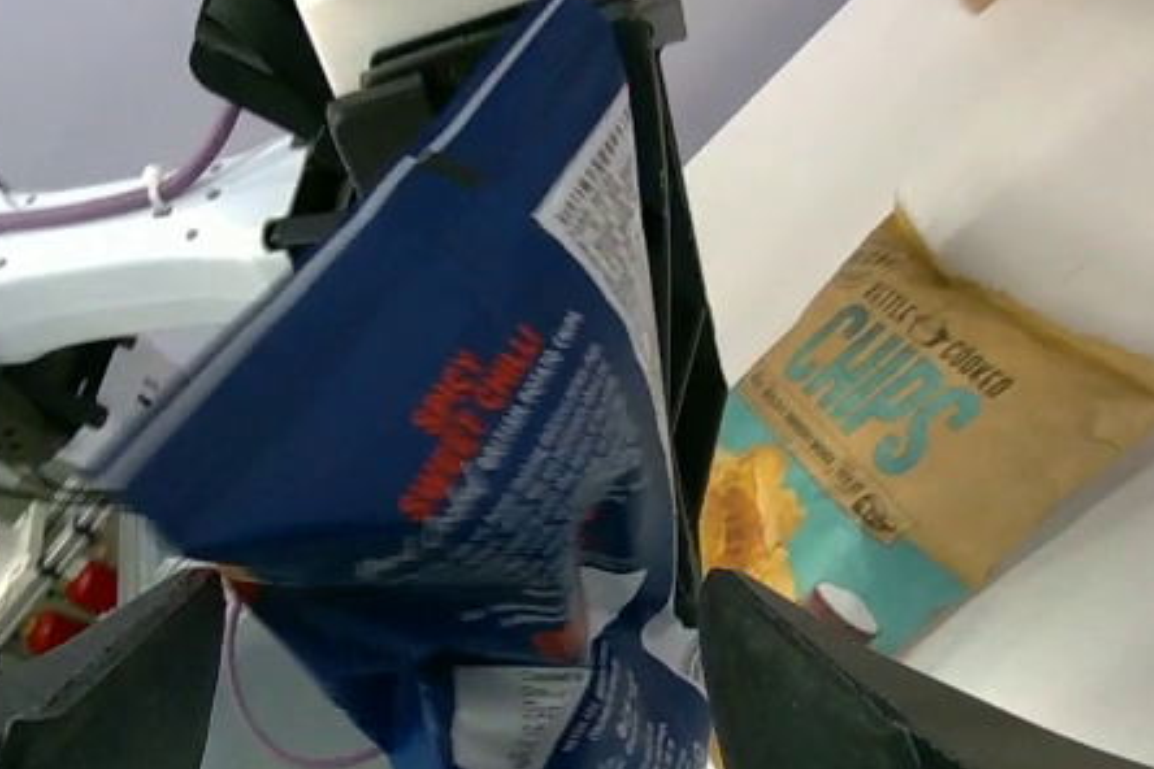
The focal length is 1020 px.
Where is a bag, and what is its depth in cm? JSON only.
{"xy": [923, 416], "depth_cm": 48.3}
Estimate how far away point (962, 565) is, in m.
0.479
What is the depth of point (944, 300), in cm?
51.1
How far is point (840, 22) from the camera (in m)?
0.764
